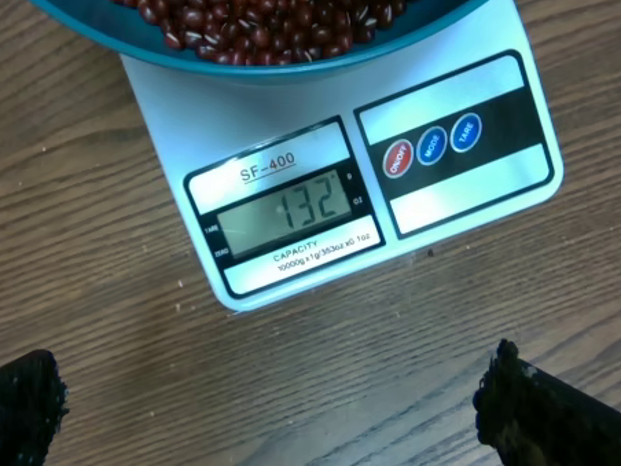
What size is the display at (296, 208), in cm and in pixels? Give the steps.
True size ≈ 5.1 cm
Edges: (225, 236), (343, 191)
Size in pixels = √((343 − 225)² + (236 − 191)²) = 126 px
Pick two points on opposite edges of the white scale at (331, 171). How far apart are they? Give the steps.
True size ≈ 15.2 cm
Edges: (172, 190), (531, 57)
Size in pixels = √((531 − 172)² + (190 − 57)²) = 383 px
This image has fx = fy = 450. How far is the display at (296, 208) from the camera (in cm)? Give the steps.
Distance = focal length × true size ÷ size in pixels = 450 × 5.1 ÷ 126 = 18.2 cm
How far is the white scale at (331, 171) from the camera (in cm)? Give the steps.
Distance = focal length × true size ÷ size in pixels = 450 × 15.2 ÷ 383 = 17.9 cm
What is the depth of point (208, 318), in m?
0.20
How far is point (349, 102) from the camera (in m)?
0.18
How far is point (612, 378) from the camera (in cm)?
19.6
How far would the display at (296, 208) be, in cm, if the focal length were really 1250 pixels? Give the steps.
Distance = focal length × true size ÷ size in pixels = 1250 × 5.1 ÷ 126 = 50.6 cm
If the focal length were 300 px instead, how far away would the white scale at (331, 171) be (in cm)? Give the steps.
Distance = focal length × true size ÷ size in pixels = 300 × 15.2 ÷ 383 = 11.9 cm
